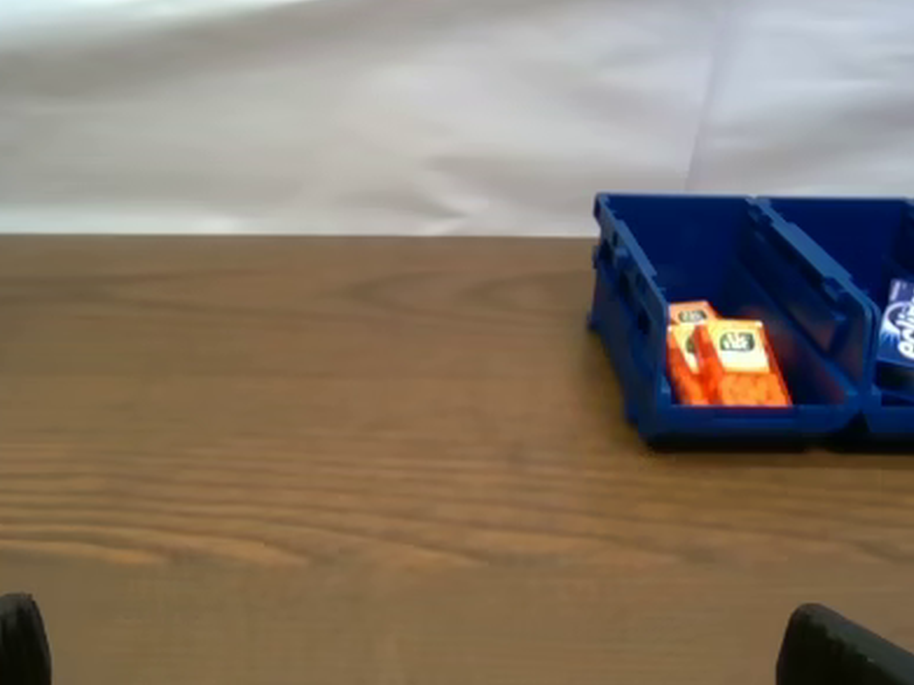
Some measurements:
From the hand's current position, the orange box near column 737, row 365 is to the right.
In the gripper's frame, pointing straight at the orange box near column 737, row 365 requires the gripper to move down.
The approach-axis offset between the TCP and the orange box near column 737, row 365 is 28.3 centimeters.
